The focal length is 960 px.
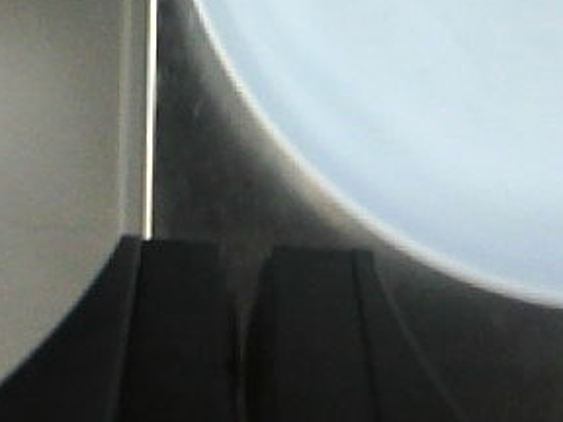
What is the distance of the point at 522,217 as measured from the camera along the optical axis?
0.208 m

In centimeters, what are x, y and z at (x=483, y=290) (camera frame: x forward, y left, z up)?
(21.5, -4.3, -1.7)

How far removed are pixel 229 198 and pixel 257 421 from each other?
124 millimetres

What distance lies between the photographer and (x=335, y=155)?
0.200 metres

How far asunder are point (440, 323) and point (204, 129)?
6.6 cm

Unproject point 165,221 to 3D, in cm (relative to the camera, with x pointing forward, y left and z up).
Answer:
(21.1, 2.5, -0.2)

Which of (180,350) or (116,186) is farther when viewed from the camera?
(116,186)

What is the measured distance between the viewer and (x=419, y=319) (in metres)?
0.216

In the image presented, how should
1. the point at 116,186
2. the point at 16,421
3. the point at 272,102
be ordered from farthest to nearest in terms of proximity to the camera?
1. the point at 116,186
2. the point at 272,102
3. the point at 16,421

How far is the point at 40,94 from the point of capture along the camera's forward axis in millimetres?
976

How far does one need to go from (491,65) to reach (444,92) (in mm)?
12

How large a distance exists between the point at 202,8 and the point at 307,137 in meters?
0.035

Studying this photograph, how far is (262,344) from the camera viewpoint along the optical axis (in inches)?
3.82

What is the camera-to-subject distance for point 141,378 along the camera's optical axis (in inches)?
3.58

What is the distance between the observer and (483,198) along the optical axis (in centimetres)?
20.9

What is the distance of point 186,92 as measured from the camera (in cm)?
21.1

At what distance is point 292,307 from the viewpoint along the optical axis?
102 millimetres

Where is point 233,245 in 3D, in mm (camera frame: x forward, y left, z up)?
(215, 11, -8)

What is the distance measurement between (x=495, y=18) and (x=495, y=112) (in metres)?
0.021

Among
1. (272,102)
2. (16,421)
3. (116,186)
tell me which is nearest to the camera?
(16,421)

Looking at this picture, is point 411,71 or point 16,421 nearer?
point 16,421

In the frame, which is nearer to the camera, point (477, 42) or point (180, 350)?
point (180, 350)
